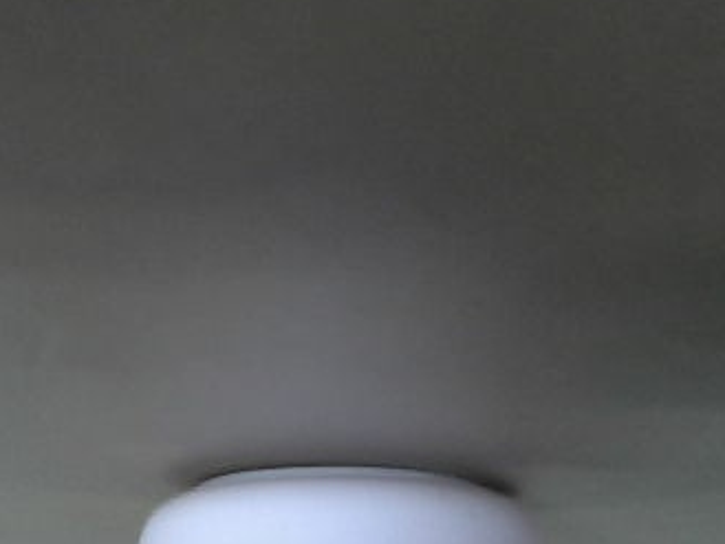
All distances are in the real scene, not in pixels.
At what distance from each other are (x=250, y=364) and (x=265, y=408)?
15 mm

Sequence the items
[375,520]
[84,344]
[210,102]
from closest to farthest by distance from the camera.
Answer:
[210,102]
[84,344]
[375,520]

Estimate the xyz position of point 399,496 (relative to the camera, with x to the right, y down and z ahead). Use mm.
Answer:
(4, 26, 121)

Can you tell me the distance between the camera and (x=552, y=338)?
0.272 ft

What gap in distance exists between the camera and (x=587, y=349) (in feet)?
0.281

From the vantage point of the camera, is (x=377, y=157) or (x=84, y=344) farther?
(x=84, y=344)

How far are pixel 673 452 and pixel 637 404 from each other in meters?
0.022

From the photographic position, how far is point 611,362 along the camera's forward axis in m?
0.089

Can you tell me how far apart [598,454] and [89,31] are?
0.304 ft

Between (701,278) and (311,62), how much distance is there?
0.119 feet

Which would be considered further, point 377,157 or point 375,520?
point 375,520

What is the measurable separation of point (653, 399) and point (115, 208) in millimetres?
59

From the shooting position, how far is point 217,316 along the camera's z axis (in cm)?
8.0

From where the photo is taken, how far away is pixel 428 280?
0.236 ft

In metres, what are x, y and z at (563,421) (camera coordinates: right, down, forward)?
(0.021, 0.015, 0.107)

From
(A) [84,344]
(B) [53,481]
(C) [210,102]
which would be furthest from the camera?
(B) [53,481]

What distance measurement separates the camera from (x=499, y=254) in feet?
0.221

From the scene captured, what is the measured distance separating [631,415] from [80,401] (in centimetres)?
5.6

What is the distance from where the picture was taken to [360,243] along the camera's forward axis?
2.60 inches

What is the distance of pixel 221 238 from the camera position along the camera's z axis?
0.216 feet

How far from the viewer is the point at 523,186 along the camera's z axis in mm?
58

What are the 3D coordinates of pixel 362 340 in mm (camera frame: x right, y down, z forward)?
(0, 6, 84)

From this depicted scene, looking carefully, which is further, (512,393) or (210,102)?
(512,393)
